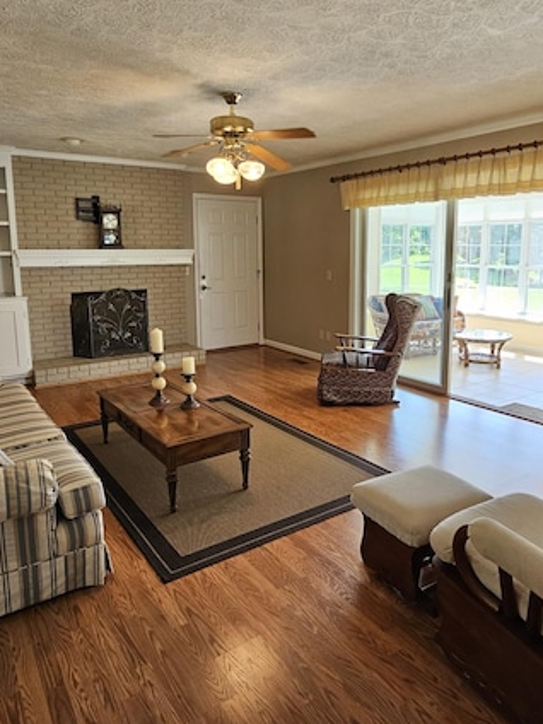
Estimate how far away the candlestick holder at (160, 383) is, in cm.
332.2
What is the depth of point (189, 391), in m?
3.234
